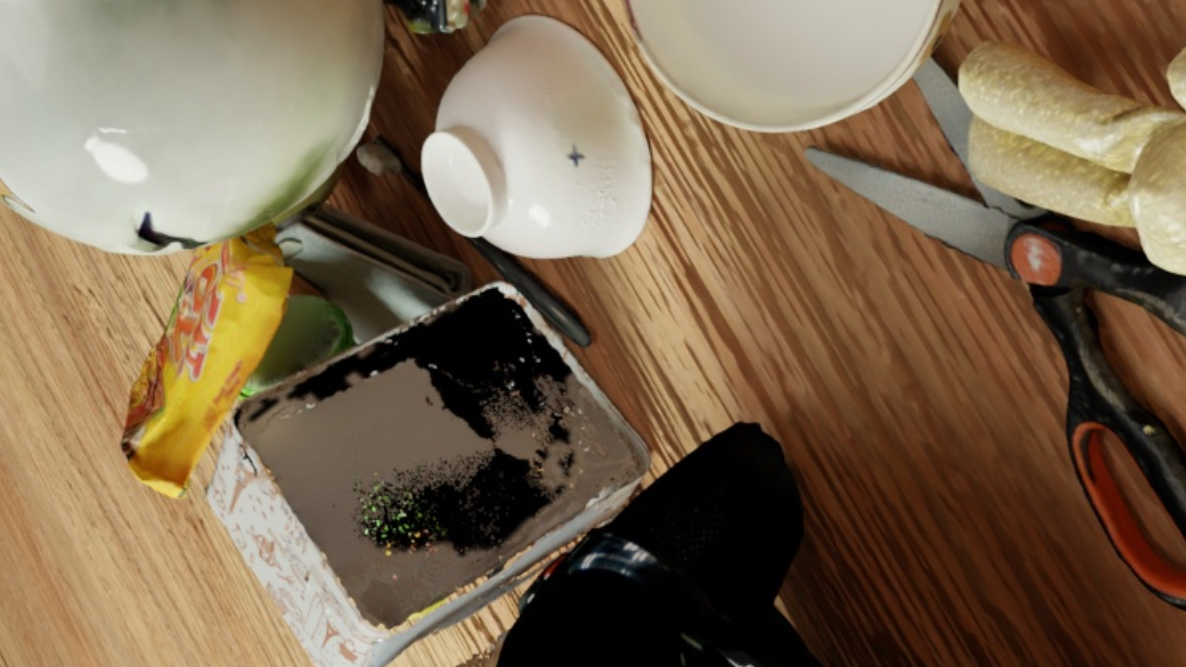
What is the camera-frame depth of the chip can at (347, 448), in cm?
82.7
